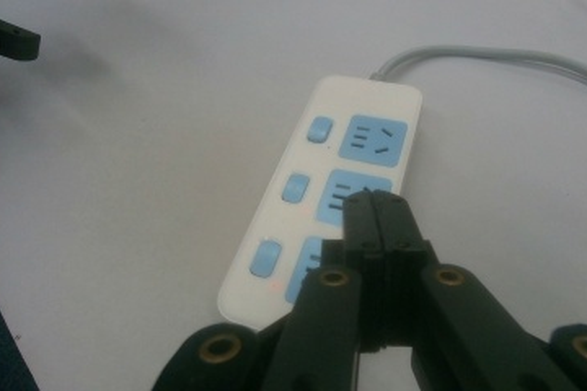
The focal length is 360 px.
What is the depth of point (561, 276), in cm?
18.8
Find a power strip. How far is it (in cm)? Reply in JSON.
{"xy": [346, 153], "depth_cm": 20.3}
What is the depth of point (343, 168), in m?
0.197
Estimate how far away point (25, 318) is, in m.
0.196
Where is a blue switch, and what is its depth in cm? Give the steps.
Position in the image: (268, 254)
Opposite edges: (258, 276), (272, 242)
Span in pixels = sqrt((272 - 258)^2 + (276 - 242)^2) = 37 px
Actual span: about 1.8 cm
Distance = focal length * actual span / span in pixels = 360 * 1.8 / 37 = 17.5 cm
